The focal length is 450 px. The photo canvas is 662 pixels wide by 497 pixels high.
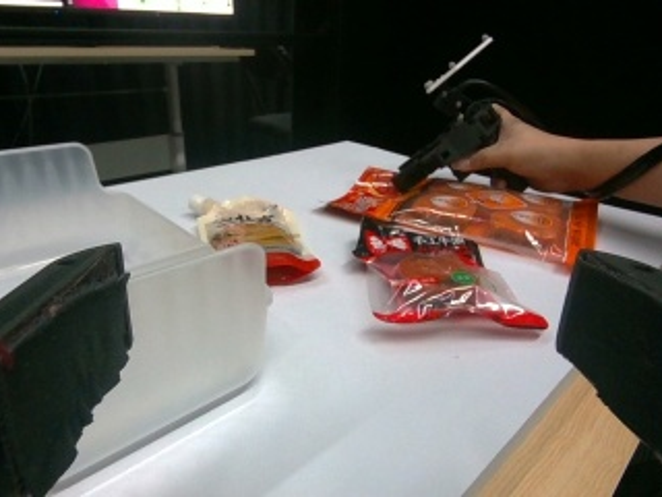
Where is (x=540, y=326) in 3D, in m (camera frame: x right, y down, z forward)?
(0.135, 0.050, 0.298)

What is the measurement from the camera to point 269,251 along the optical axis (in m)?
0.35

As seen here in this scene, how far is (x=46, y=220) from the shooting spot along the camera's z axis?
0.33m

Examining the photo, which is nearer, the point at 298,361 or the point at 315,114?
the point at 298,361

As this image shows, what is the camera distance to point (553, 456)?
240mm

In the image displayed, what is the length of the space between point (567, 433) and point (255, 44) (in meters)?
1.45

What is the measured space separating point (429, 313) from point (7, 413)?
262mm

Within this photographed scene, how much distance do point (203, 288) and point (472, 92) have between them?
43.8 centimetres

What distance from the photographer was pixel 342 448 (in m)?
0.21

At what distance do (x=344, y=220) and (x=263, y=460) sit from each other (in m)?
0.30

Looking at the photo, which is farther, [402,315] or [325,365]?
[402,315]

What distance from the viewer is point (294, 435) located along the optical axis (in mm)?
215

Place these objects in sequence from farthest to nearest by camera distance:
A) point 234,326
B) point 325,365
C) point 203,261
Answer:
point 325,365 > point 234,326 > point 203,261

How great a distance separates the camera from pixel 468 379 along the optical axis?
261mm

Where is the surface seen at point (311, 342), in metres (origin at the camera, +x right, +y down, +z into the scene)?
(-0.013, 0.059, 0.281)

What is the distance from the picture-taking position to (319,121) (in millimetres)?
1706

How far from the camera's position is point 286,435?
0.21 metres

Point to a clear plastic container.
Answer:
(19, 226)
